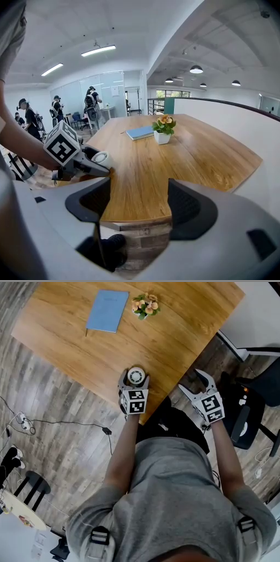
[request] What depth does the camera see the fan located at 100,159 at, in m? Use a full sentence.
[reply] Relative to the camera, the fan located at 100,159 sits at a depth of 0.26 metres.
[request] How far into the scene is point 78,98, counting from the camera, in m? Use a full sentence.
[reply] The image puts point 78,98 at a depth of 3.38 metres.
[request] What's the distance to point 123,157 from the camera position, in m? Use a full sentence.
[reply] Relative to the camera, point 123,157 sits at a depth of 0.34 metres.
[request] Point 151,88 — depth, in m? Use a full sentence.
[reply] The estimated depth of point 151,88 from the camera is 4.88 metres.
